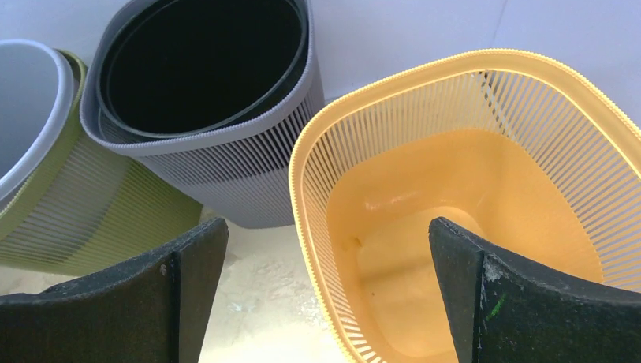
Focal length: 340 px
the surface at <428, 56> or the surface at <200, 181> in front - The surface at <200, 181>
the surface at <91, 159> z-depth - 37.6 cm
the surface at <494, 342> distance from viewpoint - 8.9 cm
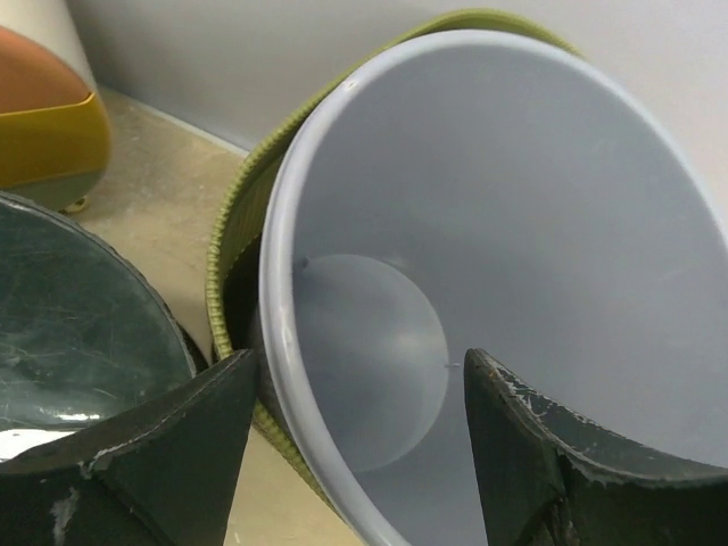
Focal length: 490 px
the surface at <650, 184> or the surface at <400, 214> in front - The surface at <650, 184>
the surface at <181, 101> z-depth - 47.0 cm
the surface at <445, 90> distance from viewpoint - 23.4 cm
